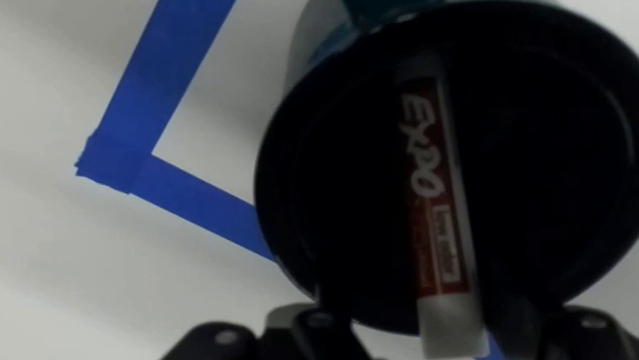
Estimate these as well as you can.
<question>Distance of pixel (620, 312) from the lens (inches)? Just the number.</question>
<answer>12.1</answer>
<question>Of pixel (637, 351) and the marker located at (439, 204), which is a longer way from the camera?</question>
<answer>marker located at (439, 204)</answer>
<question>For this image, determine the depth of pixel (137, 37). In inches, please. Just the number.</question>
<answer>9.1</answer>
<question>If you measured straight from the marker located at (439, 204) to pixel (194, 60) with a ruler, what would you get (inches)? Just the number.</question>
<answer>4.5</answer>
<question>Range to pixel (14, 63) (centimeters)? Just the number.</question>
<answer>23.7</answer>
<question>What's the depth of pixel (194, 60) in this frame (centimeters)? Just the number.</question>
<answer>23.7</answer>
